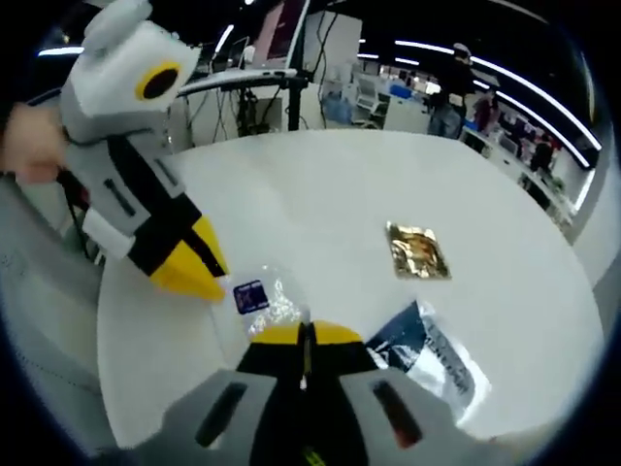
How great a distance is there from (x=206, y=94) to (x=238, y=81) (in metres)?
1.416

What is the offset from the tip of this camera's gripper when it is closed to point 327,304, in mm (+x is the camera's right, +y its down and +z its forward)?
(2, -4, 9)

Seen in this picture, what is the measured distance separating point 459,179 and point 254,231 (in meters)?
0.416

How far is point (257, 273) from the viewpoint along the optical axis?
150mm

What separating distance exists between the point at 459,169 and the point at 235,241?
0.512 meters

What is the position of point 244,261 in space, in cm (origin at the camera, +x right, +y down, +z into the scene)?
(-5.2, 2.4, 15.7)

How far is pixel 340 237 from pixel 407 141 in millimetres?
434

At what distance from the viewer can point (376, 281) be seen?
15.3 centimetres

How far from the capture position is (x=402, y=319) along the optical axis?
0.125 m

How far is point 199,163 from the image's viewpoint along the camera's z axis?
0.273m

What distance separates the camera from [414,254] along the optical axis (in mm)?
175

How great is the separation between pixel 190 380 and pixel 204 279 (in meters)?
0.069

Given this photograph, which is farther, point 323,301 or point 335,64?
point 335,64

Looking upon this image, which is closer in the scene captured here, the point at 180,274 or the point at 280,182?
the point at 180,274

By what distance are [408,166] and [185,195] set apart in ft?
1.143

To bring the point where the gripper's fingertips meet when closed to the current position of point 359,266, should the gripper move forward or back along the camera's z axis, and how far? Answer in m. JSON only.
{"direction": "forward", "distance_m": 0.035}

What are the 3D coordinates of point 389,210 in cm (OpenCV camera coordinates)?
(9.4, -2.5, 22.3)

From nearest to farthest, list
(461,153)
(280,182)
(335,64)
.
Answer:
(280,182) < (461,153) < (335,64)

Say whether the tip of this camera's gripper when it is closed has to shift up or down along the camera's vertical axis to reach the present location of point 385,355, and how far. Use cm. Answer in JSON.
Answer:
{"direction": "down", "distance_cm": 2.4}

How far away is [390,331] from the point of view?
118 mm

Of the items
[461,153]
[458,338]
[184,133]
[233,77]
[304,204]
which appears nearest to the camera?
[458,338]

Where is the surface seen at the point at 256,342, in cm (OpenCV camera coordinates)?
(-2.4, 5.1, 8.2)

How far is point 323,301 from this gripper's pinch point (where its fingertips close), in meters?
0.012

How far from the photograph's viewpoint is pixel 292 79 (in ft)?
1.143

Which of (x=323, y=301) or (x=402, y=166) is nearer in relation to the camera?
(x=323, y=301)

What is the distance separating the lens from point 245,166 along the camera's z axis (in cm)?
26.8

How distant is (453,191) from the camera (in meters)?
0.286
